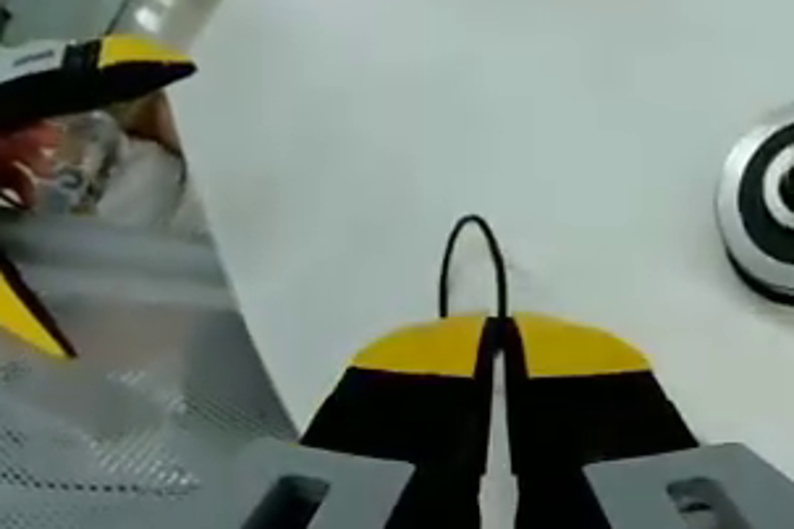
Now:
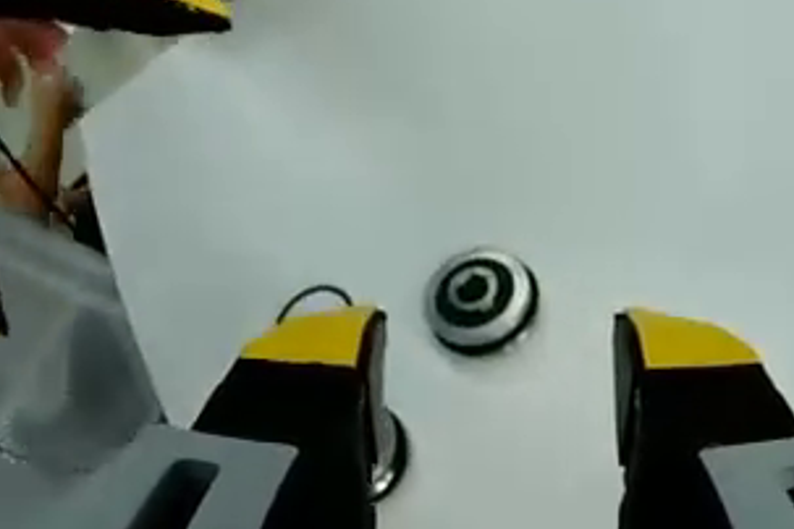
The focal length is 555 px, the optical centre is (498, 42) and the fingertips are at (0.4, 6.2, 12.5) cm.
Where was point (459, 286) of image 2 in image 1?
[783, 191]
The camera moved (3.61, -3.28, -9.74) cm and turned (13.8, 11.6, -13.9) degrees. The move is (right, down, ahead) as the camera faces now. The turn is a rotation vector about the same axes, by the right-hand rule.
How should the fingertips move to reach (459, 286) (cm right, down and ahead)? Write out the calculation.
Match in image 1: (783, 191)
Lens distortion: too large to triangulate
Depth ≈ 19.4 cm
Right of the camera ≈ -1.5 cm
Down from the camera ≈ 9.2 cm
From the fingertips = (right, down, depth) − fingertips = (-1.5, 9.2, 19.4) − (0.4, 6.2, 12.5) = (-1.9, 3.0, 6.9) cm
If I closed now, would that point be between the fingertips? no
